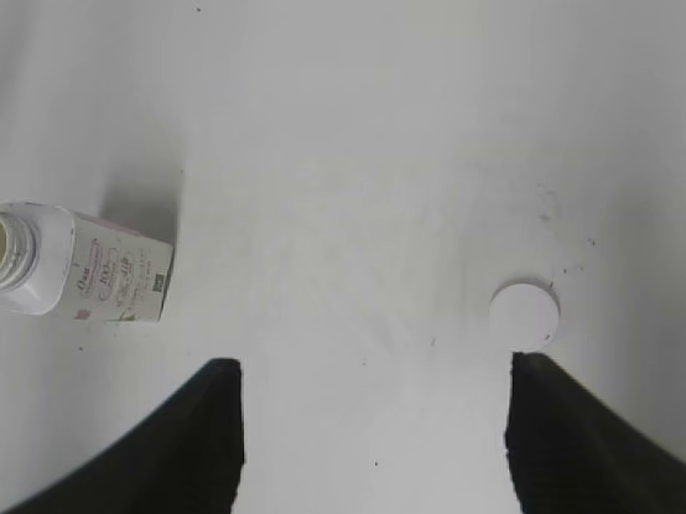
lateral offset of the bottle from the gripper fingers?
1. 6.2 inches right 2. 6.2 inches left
2

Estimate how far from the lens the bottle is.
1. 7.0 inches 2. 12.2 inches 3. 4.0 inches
2

